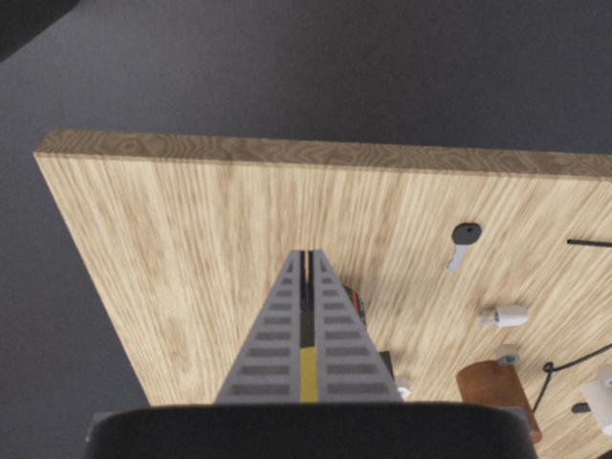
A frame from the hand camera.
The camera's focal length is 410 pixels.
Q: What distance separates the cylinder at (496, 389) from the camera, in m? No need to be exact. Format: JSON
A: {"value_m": 0.38}
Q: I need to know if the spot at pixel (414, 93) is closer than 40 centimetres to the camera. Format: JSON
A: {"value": false}
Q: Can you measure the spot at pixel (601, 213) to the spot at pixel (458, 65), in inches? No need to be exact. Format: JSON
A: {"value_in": 25}
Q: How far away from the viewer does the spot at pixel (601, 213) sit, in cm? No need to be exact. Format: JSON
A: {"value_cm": 27}
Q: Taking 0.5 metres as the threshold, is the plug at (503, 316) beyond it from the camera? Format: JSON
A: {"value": false}
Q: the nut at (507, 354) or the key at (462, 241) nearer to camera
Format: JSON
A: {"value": "key"}
